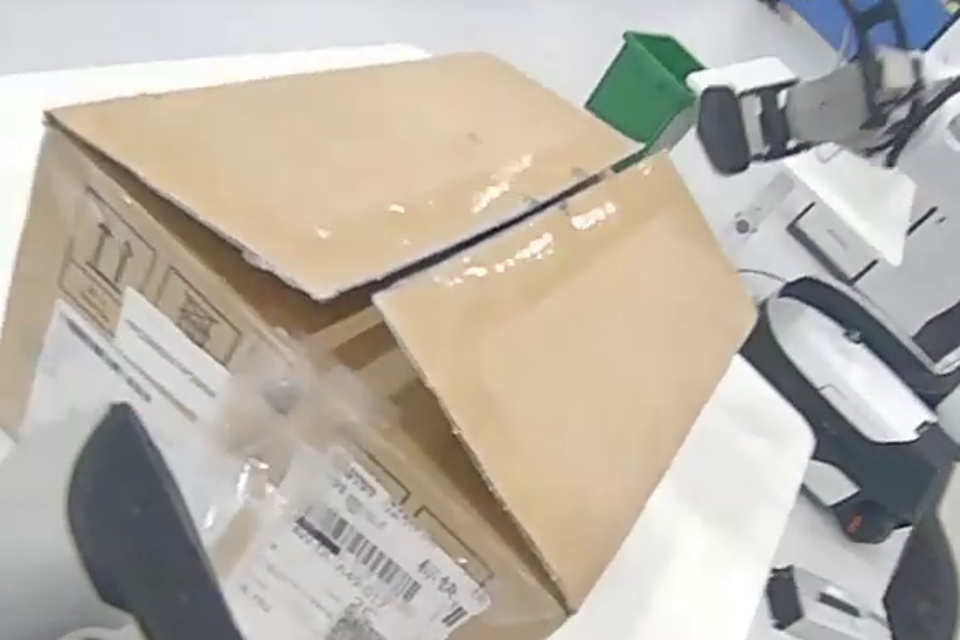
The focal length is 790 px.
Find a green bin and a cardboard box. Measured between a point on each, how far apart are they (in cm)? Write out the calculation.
Green bin: pixel (644, 94), depth ≈ 203.1 cm
Cardboard box: pixel (431, 233), depth ≈ 29.1 cm
Difference in the image plane ≈ 85.8 cm
Depth difference = 203.1 - 29.1 = 174.0 cm
Straight-line distance = √(difference in the image plane² + depth difference²) = √(85.8² + 174.0²) = 194.0 cm
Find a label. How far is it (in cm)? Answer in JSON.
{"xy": [343, 596], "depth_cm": 29.3}
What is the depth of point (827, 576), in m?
1.937
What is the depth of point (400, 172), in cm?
31.6
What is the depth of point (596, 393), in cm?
31.2
